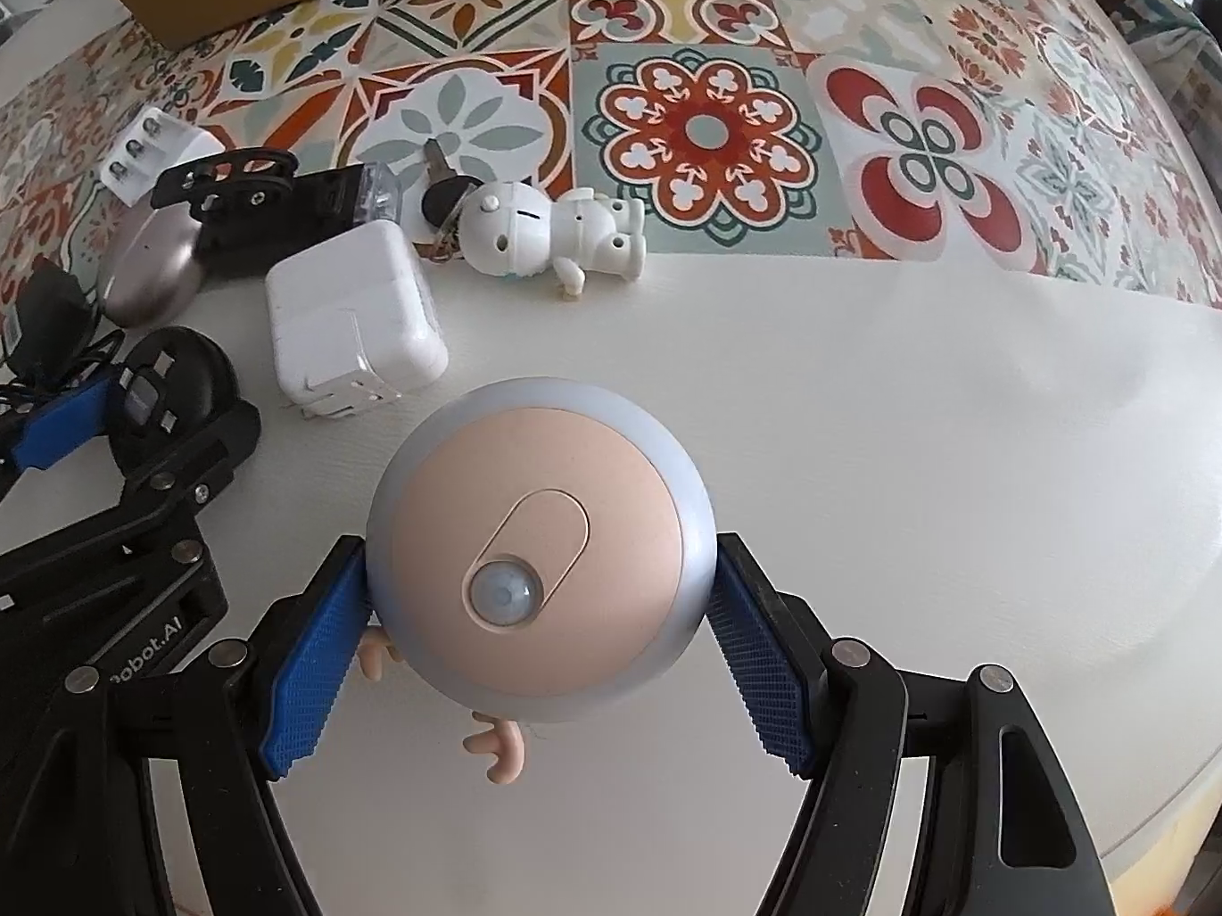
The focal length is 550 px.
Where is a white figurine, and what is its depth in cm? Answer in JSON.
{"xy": [512, 229], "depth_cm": 13.8}
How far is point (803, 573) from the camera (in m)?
0.132
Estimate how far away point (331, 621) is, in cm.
8.7
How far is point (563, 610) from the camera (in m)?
0.089
